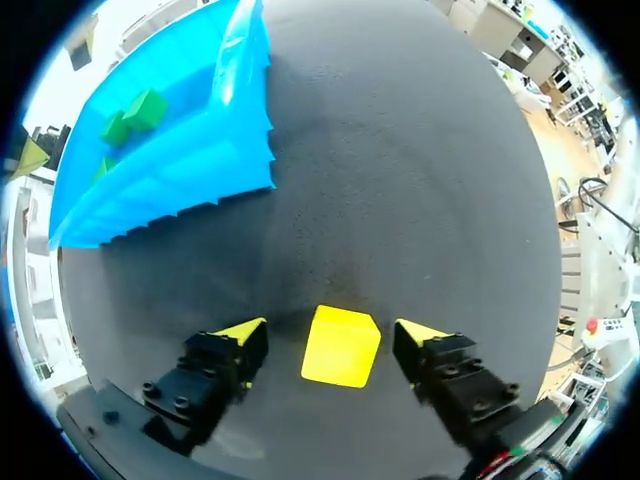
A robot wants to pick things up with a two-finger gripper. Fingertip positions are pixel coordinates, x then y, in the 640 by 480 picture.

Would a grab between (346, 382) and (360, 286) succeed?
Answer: Yes

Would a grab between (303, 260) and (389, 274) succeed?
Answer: No

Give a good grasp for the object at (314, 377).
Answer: [[290, 327], [385, 344]]

